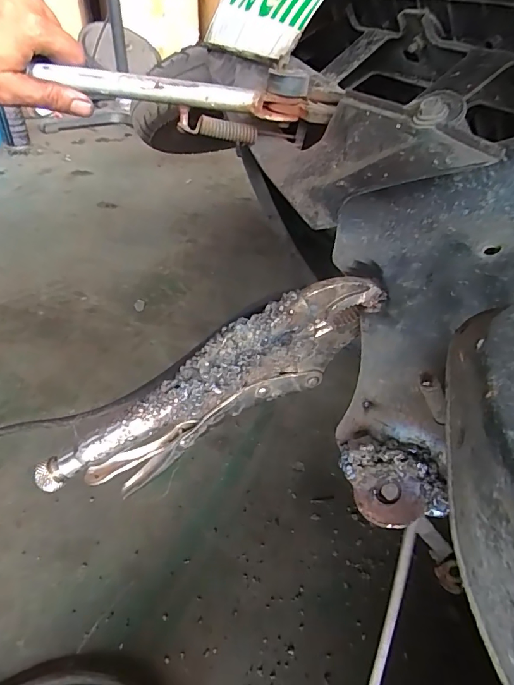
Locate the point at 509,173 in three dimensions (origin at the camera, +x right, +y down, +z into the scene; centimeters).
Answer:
(13.2, -8.9, 22.7)

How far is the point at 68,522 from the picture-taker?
43.8cm

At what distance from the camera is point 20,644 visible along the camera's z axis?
36.0 centimetres

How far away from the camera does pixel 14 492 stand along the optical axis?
0.461 metres

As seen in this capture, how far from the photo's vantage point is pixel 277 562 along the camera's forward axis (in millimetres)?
420

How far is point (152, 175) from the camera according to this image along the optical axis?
118.9 cm

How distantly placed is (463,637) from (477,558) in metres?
0.348

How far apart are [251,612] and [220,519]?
0.303ft

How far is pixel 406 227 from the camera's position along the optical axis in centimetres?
25.4

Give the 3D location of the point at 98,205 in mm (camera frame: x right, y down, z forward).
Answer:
(-367, -318, 1006)

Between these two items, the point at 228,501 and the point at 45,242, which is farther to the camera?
the point at 45,242

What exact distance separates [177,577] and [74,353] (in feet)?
1.178

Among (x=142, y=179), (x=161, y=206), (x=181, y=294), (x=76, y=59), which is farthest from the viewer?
(x=142, y=179)

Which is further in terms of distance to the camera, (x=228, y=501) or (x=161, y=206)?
(x=161, y=206)

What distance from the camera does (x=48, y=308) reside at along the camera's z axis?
0.701m

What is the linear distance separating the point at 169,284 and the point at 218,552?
48.3cm

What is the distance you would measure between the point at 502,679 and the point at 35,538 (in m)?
0.437

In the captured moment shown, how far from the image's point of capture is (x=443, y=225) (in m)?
0.242

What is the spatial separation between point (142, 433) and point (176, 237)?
2.372ft

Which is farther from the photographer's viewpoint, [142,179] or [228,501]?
[142,179]

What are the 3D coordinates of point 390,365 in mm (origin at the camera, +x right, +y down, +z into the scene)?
(69, 12, 223)

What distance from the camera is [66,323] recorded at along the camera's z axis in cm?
68.0

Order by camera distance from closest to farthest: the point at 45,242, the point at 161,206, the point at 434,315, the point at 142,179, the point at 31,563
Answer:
the point at 434,315, the point at 31,563, the point at 45,242, the point at 161,206, the point at 142,179
